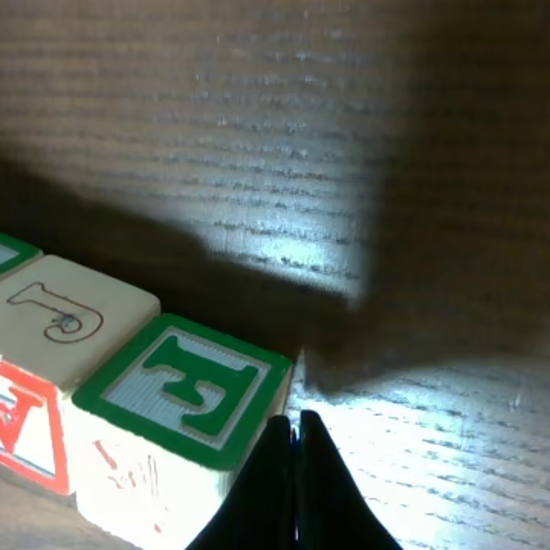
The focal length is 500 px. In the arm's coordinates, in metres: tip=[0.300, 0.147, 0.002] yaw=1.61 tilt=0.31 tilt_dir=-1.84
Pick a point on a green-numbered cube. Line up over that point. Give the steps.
Green-numbered cube: at (176, 402)
Going straight down, the gripper lands at: (301, 412)
Offset right in the picture ≈ -0.017 m
Offset up in the picture ≈ 0.014 m
Picture right, in the arm's axes = (cos(yaw), sin(yaw)) = (cos(1.61), sin(1.61)) = (-0.039, 0.999)
Picture up, in the arm's axes = (-sin(yaw), cos(yaw)) = (-0.999, -0.039)
Move = offset right × picture right + offset up × picture up = -0.017 × (-0.039, 0.999) + 0.014 × (-0.999, -0.039) = (-0.013, -0.018) m
New position = tip + move = (0.300, 0.147) + (-0.013, -0.018) = (0.287, 0.129) m
Distance to move = √((-0.013)² + (-0.018)²) = 0.022 m
Lined up before the move (within 0.02 m)? 0.022 ≥ 0.02, so no
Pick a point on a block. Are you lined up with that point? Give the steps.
Block: at (23, 341)
Going straight down, the gripper lands at: (301, 412)
Offset right in the picture ≈ -0.046 m
Offset up in the picture ≈ 0.023 m
Picture right, in the arm's axes = (cos(yaw), sin(yaw)) = (cos(1.61), sin(1.61)) = (-0.039, 0.999)
Picture up, in the arm's axes = (-sin(yaw), cos(yaw)) = (-0.999, -0.039)
Move = offset right × picture right + offset up × picture up = -0.046 × (-0.039, 0.999) + 0.023 × (-0.999, -0.039) = (-0.021, -0.047) m
New position = tip + move = (0.300, 0.147) + (-0.021, -0.047) = (0.279, 0.100) m
Distance to move = √((-0.021)² + (-0.047)²) = 0.051 m
Lined up (within 0.02 m)? 0.051 ≥ 0.02, so no
